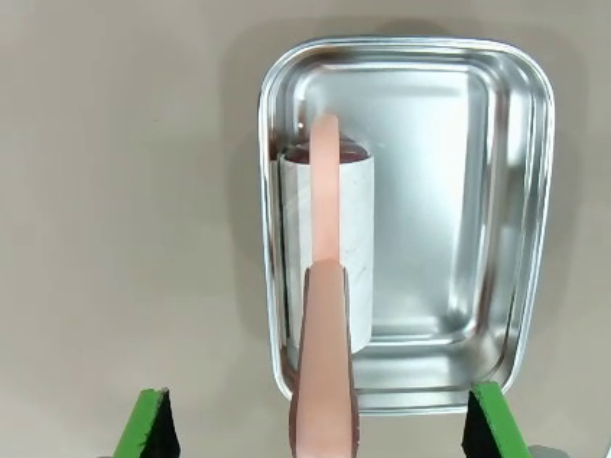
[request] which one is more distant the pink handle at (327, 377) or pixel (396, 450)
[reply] I'd go with pixel (396, 450).
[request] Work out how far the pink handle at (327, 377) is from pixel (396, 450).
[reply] The distance is about 23.8 cm.
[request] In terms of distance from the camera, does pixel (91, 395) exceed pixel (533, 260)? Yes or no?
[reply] Yes
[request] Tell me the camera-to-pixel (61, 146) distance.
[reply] Roughly 27.9 cm from the viewpoint.
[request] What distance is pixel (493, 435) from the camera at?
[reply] That's 10.9 cm.
